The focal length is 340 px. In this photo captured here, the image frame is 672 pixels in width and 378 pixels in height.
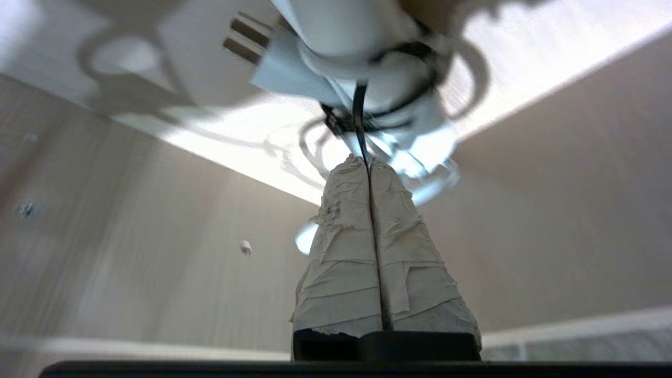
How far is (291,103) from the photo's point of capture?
0.190 m

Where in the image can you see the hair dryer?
(357, 36)

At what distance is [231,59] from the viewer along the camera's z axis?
0.527 feet

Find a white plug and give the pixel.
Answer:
(265, 59)

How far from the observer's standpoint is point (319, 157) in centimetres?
23.0
